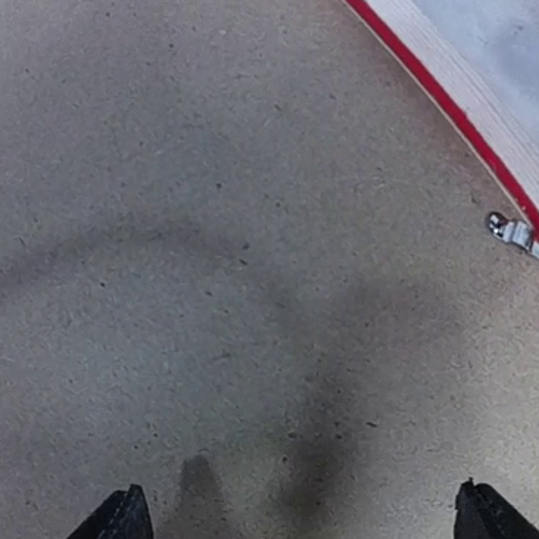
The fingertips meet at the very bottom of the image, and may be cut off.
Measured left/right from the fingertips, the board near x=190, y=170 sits 3.1 centimeters left.
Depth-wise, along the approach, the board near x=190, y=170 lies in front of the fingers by 8.1 centimeters.
